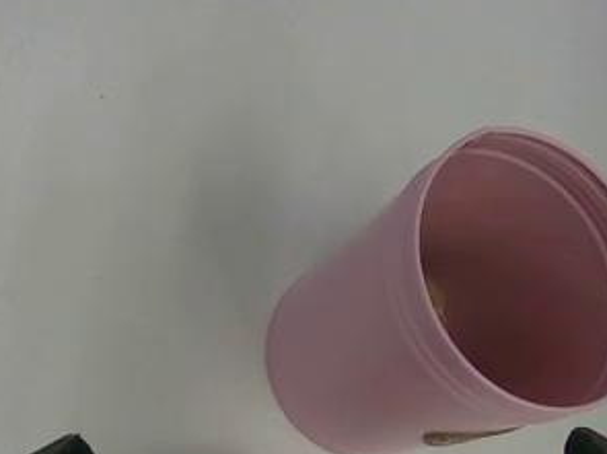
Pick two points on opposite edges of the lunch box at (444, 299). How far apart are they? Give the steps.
Actual size ≈ 9.6 cm
Edges: (373, 220), (552, 418)
Size in the image = √((552 - 373)² + (418 - 220)²) = 267 px
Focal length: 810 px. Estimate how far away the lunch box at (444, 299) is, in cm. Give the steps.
Distance from the camera = focal length · actual size / size in the image = 810 · 9.6 / 267 = 29.1 cm
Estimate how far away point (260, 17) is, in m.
0.444
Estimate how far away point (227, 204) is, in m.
0.413
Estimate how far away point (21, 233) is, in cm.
37.1
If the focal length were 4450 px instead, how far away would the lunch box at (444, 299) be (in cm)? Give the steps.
Distance from the camera = focal length · actual size / size in the image = 4450 · 9.6 / 267 = 160.0 cm
